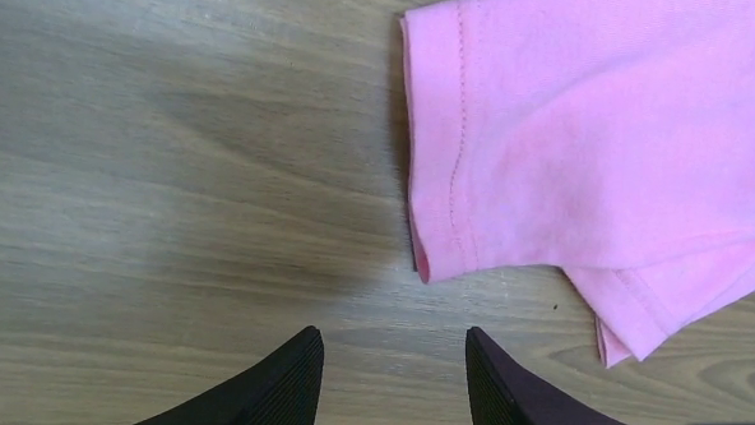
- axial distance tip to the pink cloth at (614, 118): 6.9 cm
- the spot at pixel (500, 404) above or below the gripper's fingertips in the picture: below
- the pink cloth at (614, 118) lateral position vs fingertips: right by 7.6 cm
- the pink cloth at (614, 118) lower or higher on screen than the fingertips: higher
